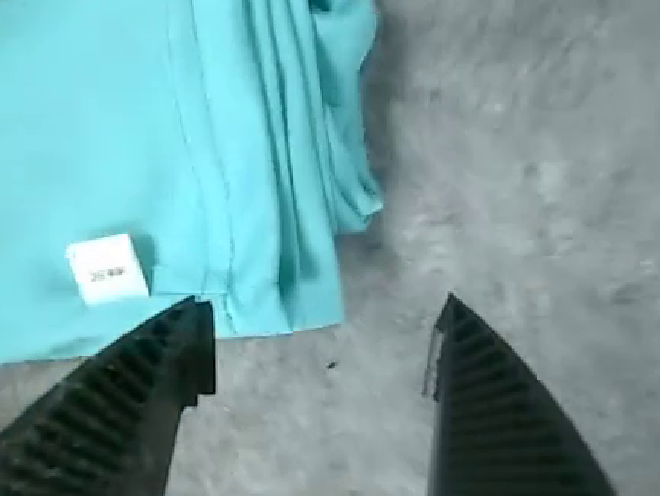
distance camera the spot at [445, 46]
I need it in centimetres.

17.6 centimetres.

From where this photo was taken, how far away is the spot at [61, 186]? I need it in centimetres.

16.8 centimetres.

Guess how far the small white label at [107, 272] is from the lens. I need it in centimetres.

17.3 centimetres.

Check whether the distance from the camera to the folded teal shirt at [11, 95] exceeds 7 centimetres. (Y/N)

Y.

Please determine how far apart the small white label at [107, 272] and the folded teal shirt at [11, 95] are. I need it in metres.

0.049 metres.

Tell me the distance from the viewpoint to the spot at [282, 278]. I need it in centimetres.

16.4 centimetres.

